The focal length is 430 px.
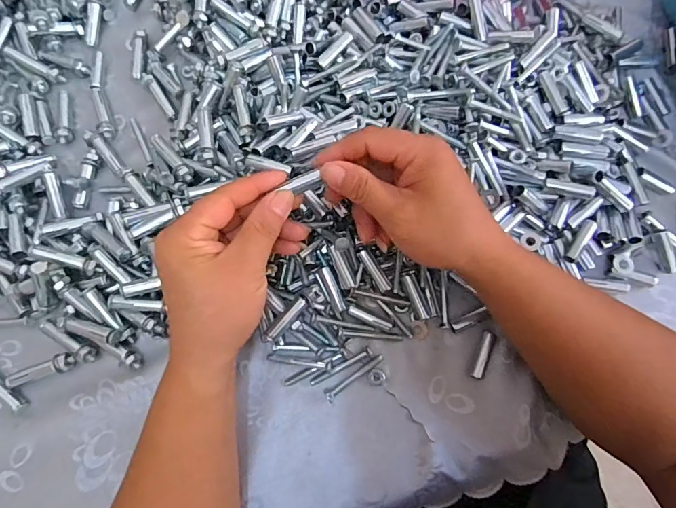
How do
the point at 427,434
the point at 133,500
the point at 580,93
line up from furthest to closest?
the point at 580,93 > the point at 427,434 > the point at 133,500

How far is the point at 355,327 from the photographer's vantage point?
14.15 inches

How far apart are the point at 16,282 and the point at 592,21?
568 millimetres

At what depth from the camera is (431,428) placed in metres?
0.345

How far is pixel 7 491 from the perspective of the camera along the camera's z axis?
334 millimetres

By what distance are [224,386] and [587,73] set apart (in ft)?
1.332

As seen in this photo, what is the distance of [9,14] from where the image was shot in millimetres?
426

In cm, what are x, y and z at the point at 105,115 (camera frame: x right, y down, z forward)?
(-22.0, -13.1, 40.8)

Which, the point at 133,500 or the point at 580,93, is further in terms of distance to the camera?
the point at 580,93

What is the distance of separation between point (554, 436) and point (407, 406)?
12.5 centimetres

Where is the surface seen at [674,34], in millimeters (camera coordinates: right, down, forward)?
(332, -216, 425)

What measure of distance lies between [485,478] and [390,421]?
89 millimetres

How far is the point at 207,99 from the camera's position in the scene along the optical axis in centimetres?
38.5

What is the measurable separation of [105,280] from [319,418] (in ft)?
0.689

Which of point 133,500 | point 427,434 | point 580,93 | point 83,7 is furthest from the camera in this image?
point 83,7

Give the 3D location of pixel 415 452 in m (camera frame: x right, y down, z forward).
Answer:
(0.061, 0.156, 0.340)

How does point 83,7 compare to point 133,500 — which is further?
point 83,7

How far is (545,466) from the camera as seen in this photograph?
34.3cm

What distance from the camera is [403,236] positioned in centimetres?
28.4

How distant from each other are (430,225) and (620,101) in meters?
0.272

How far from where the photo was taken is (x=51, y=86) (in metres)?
0.415

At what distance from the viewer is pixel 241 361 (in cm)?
35.8

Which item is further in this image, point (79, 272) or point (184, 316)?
point (79, 272)
